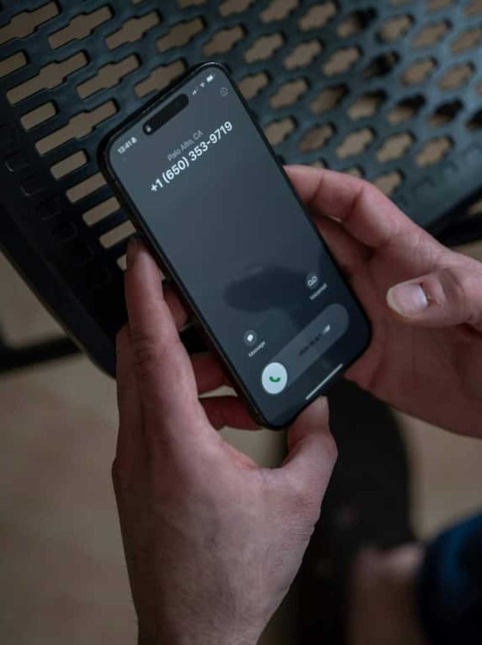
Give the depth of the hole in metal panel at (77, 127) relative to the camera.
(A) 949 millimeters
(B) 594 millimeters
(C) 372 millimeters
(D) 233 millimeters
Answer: B
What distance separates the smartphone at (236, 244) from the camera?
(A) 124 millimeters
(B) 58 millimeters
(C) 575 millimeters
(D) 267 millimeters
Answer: C
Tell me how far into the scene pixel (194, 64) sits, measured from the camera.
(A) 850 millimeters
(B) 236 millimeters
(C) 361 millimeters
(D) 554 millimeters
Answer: D
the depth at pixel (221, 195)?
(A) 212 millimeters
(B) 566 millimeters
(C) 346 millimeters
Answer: B
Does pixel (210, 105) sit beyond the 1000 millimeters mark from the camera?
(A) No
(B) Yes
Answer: A
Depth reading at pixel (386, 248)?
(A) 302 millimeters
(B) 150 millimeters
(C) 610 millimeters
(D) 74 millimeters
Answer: C
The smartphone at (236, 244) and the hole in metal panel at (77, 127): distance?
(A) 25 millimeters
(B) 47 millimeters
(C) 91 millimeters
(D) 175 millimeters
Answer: C
